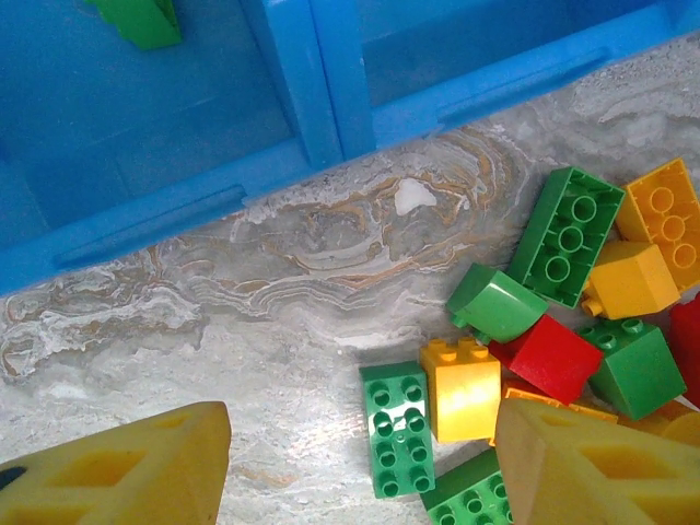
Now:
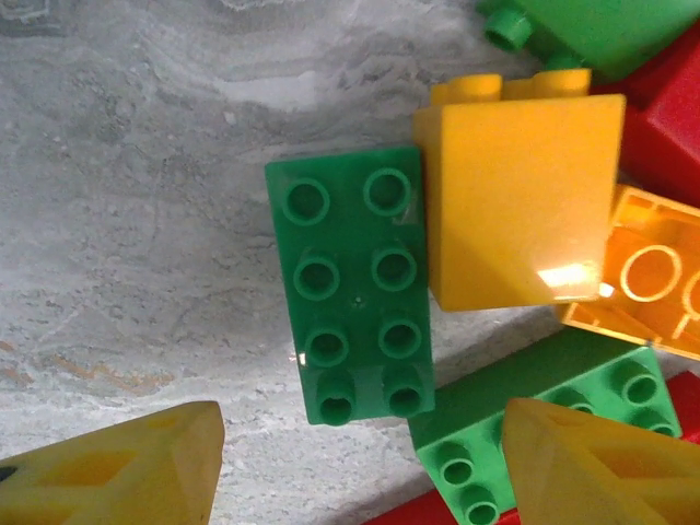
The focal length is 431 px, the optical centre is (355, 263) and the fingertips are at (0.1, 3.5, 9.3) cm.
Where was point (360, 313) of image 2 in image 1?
[402, 443]
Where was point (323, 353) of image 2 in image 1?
[386, 463]
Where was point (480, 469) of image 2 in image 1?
[459, 520]
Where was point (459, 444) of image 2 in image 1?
[448, 507]
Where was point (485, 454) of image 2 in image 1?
[460, 512]
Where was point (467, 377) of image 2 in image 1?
[450, 471]
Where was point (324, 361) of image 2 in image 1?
[387, 466]
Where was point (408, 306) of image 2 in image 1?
[423, 440]
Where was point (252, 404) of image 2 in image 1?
[338, 491]
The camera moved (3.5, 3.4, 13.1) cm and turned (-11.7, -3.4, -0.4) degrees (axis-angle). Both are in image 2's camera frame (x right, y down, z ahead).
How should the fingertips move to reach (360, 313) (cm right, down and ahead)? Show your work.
In image 1: (402, 443)
Lens distortion: small
With the camera's turn undone = (402, 443) rotated by (11.7, 3.4, 0.4) degrees = (424, 348)
Shift in x = 424 - 360 = 64 px
Pixels from centre = 424 - 355 = 69 px
Depth = (focal length * move right - pixels from centre * move ahead) / shift = (431 * 3.5 - 69 * 13.1) / 64 = (1508.5 - 903.9) / 64 = 604.6 / 64 = 9.4 cm
Right of the camera = (x - centre x) * depth / focal length = (360 - 355) * 9.4 / 431 = 0.1 cm
Down from the camera = (y - centre y) * depth / focal length = (313 - 263) * 9.4 / 431 = 1.1 cm
Offset = (right, down, depth) - fingertips = (0.1, 1.1, 9.4) - (0.1, 3.5, 9.3) = (0.0, -2.4, 0.1) cm
Would closing now pinch that exact spot? no
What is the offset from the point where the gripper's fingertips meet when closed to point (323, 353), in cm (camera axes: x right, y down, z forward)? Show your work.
In image 1: (386, 463)
Lens distortion: small
With the camera's turn undone = (386, 463) rotated by (11.7, 3.4, 0.4) degrees = (408, 365)
Shift in x = 408 - 323 = 85 px
Pixels from centre = 408 - 355 = 53 px
Depth = (focal length * move right - pixels from centre * move ahead) / shift = (431 * 3.5 - 53 * 13.1) / 85 = (1508.5 - 694.3) / 85 = 814.2 / 85 = 9.6 cm
Right of the camera = (x - centre x) * depth / focal length = (323 - 355) * 9.6 / 431 = -0.7 cm
Down from the camera = (y - centre y) * depth / focal length = (353 - 263) * 9.6 / 431 = 2.0 cm
Offset = (right, down, depth) - fingertips = (-0.7, 2.0, 9.6) - (0.1, 3.5, 9.3) = (-0.8, -1.5, 0.3) cm
Would closing now pinch that exact spot? maybe
